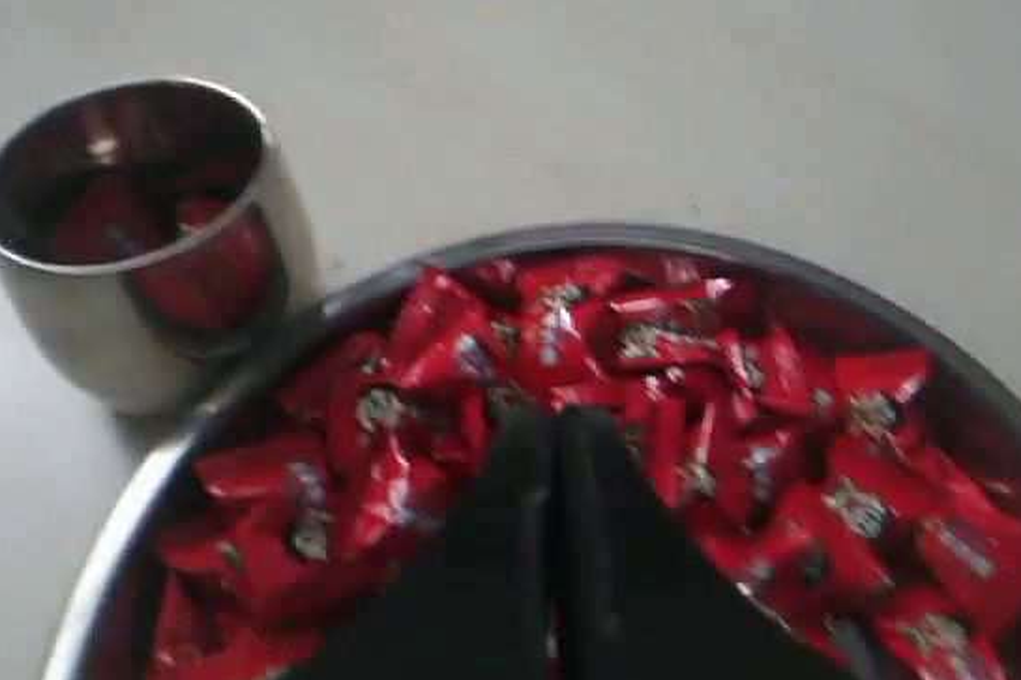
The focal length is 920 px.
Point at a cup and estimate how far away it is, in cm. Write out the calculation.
Pixel: (143, 229)
Edges: (82, 97), (219, 370)
Size in pixels = √((219 − 82)² + (370 − 97)²) = 305 px
True size ≈ 7.9 cm
Depth = focal length × true size / size in pixels = 920 × 7.9 / 305 = 23.8 cm
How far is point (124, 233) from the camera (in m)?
0.25
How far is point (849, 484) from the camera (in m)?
0.24
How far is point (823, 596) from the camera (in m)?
0.22
